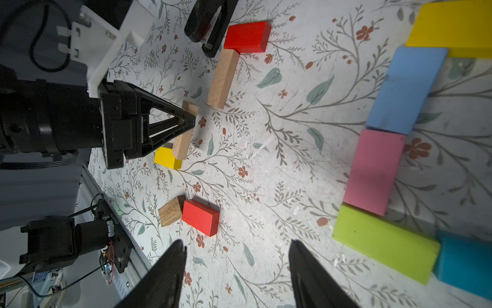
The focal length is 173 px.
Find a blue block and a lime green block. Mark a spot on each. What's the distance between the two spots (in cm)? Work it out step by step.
Blue block: pixel (404, 90), depth: about 13.2 cm
Lime green block: pixel (384, 245), depth: about 13.3 cm
Gap in the image plane: about 11.2 cm
Depth gap = 13.3 - 13.2 = 0.1 cm
Total distance = sqrt(gap in the image plane^2 + depth gap^2) = sqrt(11.2^2 + 0.1^2) = 11.2 cm
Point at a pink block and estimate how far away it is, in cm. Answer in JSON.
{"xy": [375, 171], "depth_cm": 13.8}
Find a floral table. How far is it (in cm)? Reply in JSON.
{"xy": [265, 165], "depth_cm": 20.9}
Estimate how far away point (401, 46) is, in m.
0.14
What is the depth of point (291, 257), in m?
0.10
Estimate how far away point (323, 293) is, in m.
0.06
